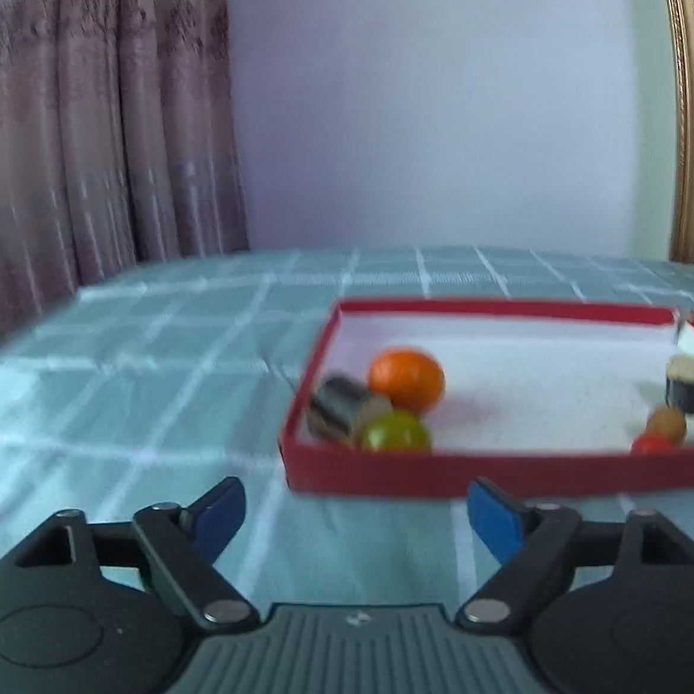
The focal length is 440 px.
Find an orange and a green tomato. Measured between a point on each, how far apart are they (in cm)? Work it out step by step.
Orange: pixel (408, 377), depth ≈ 23.8 cm
Green tomato: pixel (398, 430), depth ≈ 20.2 cm
Difference across the image ≈ 2.6 cm
Depth difference = 23.8 - 20.2 = 3.6 cm
Distance = √(difference across the image² + depth difference²) = √(2.6² + 3.6²) = 4.4 cm
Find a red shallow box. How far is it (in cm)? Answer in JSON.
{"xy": [553, 388], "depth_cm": 27.9}
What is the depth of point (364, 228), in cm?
118.0
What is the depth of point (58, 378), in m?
0.324
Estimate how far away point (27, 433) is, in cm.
25.3
